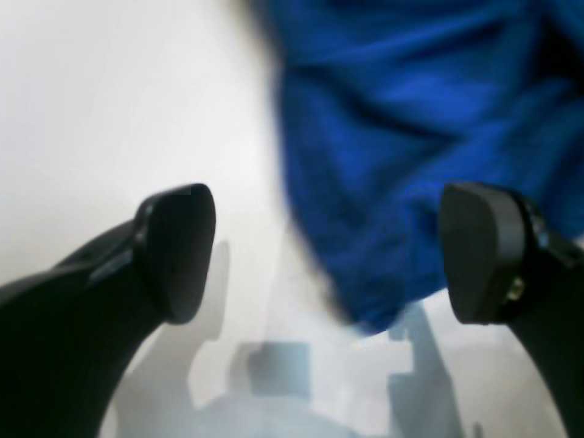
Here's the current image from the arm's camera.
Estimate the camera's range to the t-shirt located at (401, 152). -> 15.4 centimeters.
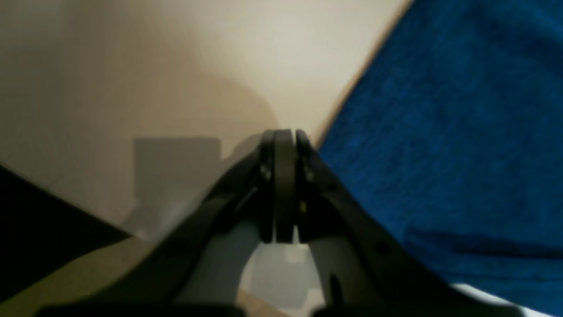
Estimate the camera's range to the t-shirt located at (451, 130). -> 11.7 centimeters.
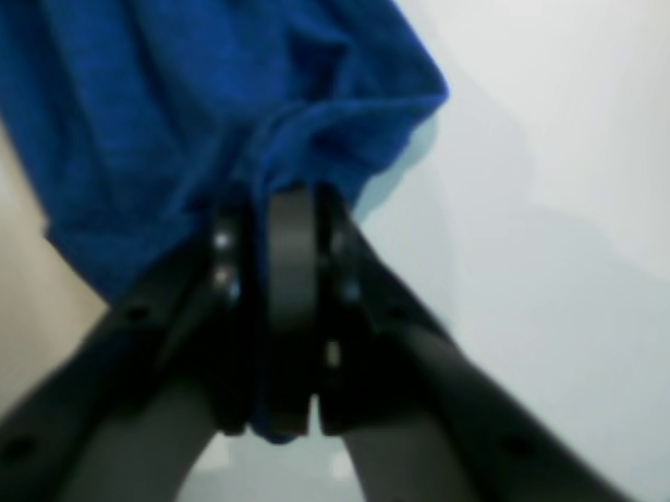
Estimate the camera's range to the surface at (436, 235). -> 16.2 centimeters.
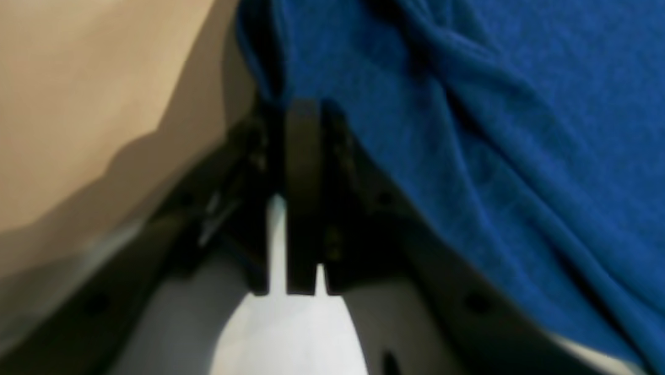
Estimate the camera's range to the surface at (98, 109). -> 10.5 centimeters.
